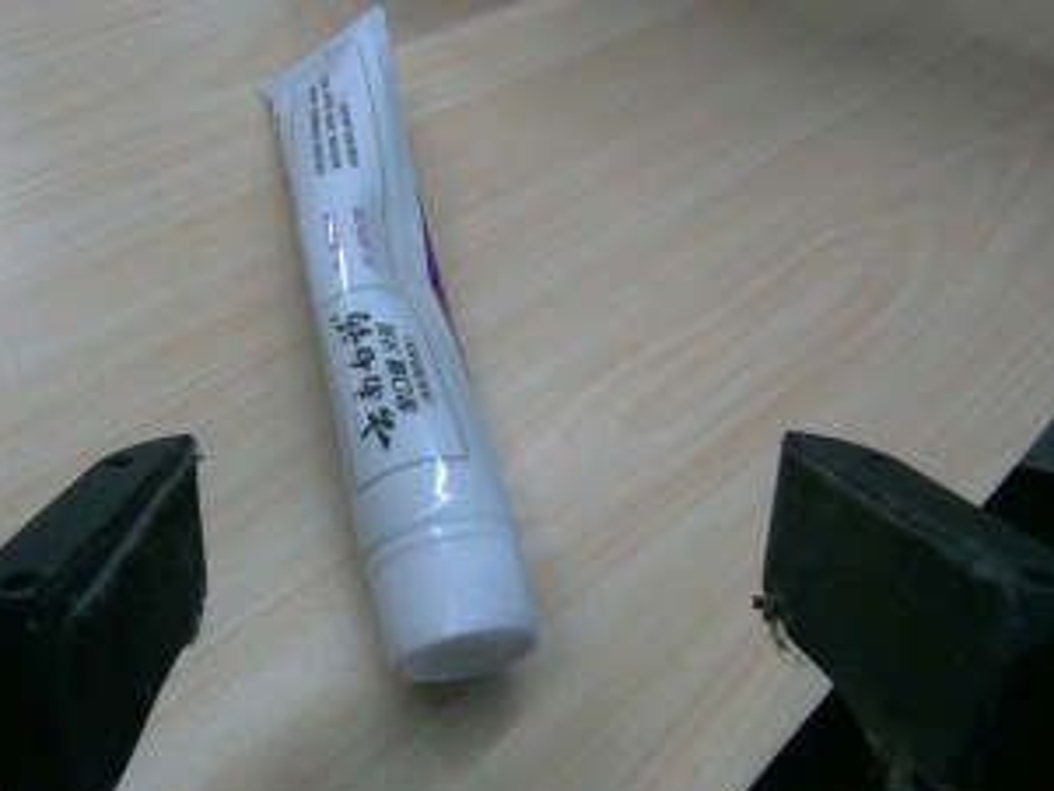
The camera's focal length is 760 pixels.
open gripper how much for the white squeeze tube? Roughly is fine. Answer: 28 millimetres
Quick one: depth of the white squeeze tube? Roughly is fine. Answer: 134 millimetres
